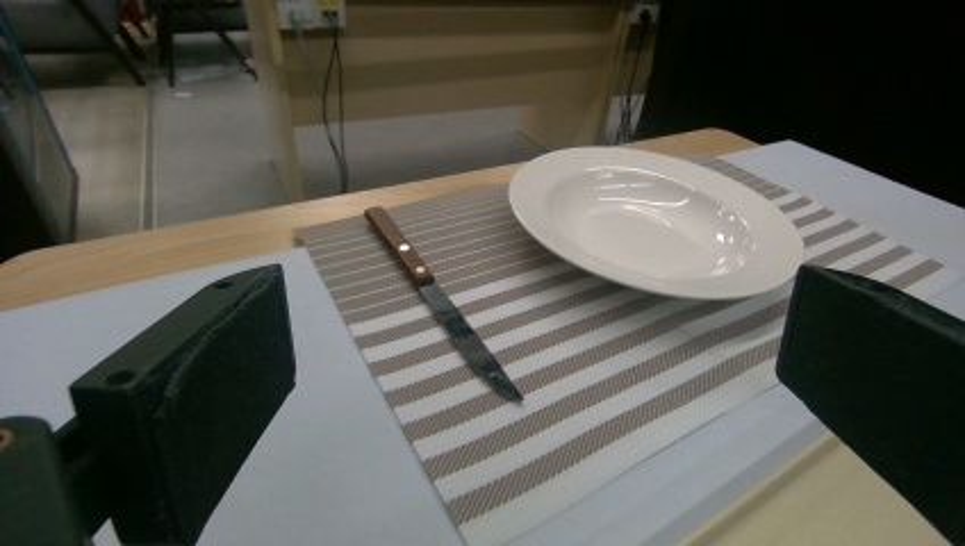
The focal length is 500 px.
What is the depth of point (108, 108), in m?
2.264
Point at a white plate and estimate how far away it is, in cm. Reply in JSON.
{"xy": [654, 219], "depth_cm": 41.4}
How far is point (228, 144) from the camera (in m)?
2.060
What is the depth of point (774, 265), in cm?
32.8
